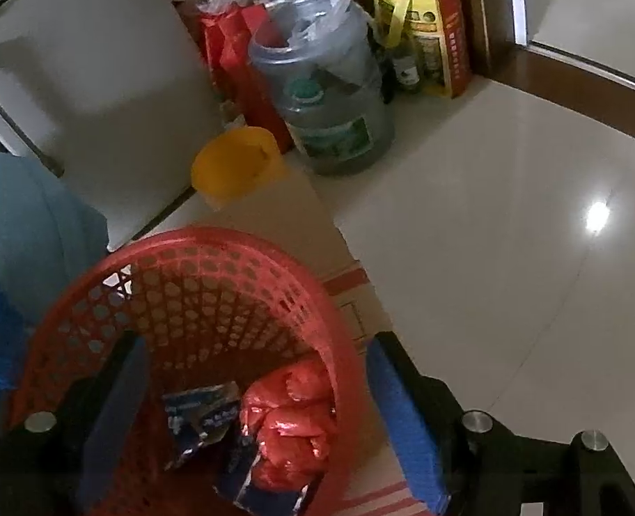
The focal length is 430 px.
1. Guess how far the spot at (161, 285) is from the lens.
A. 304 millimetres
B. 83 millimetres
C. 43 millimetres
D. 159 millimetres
A
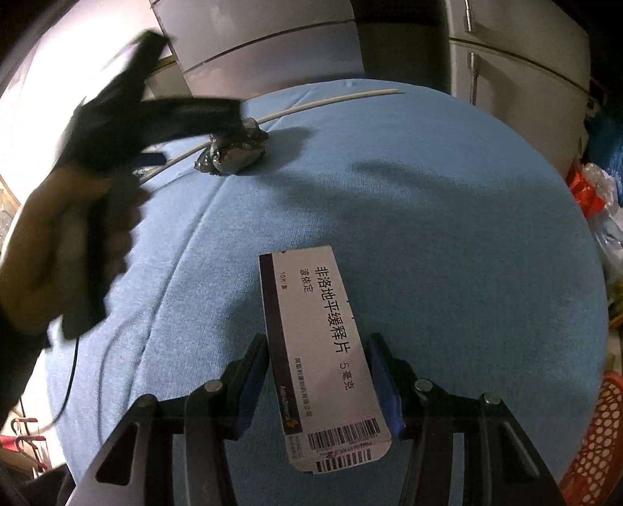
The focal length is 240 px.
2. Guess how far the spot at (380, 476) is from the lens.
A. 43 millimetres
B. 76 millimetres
B
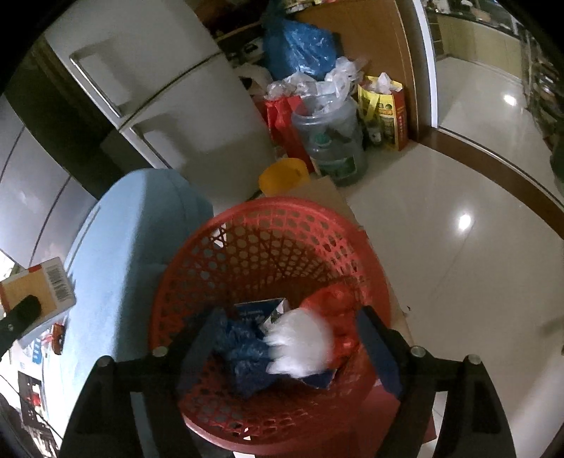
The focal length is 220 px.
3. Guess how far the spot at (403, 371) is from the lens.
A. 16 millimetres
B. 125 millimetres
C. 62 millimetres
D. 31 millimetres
C
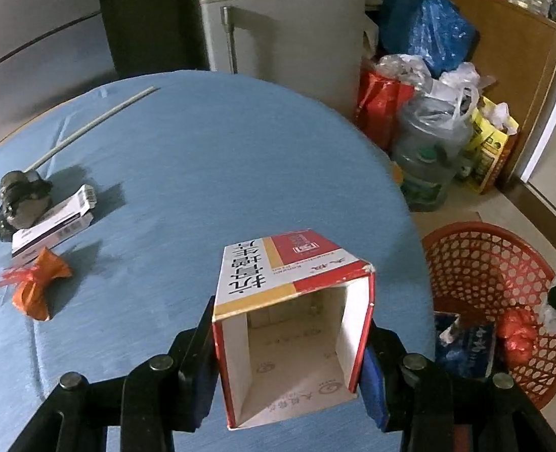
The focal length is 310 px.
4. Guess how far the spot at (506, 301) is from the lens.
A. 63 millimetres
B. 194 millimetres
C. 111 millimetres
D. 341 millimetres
D
